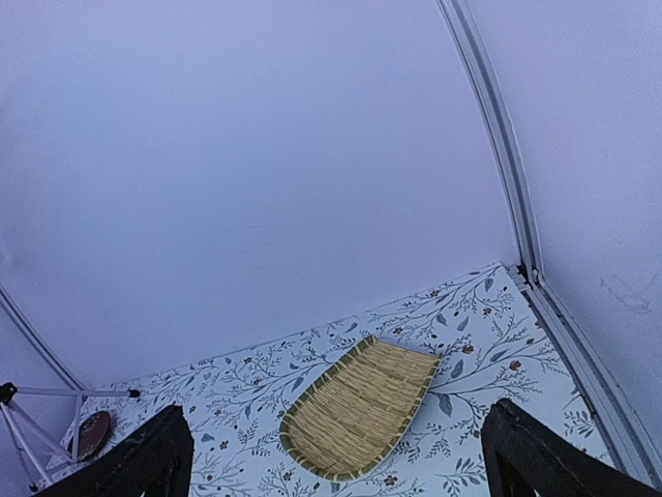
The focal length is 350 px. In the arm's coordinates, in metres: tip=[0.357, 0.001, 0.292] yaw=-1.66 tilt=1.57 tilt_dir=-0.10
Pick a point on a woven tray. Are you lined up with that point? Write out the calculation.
Woven tray: at (350, 418)
Going straight down, the gripper lands: below the image
Error right in the image ≈ -0.105 m
Error up in the image ≈ 0.225 m
Image right, in the arm's axes = (cos(yaw), sin(yaw)) = (cos(-1.66), sin(-1.66)) = (-0.089, -0.996)
Image up, in the arm's axes = (-sin(yaw), cos(yaw)) = (0.996, -0.089)
Move = error right × image right + error up × image up = -0.105 × (-0.089, -0.996) + 0.225 × (0.996, -0.089) = (0.233, 0.085) m
New position = tip + move = (0.357, 0.001) + (0.233, 0.085) = (0.590, 0.086) m
Length of the move = √(0.233² + 0.085²) = 0.248 m
Lined up (within 0.02 m)? 0.248 ≥ 0.02, so no
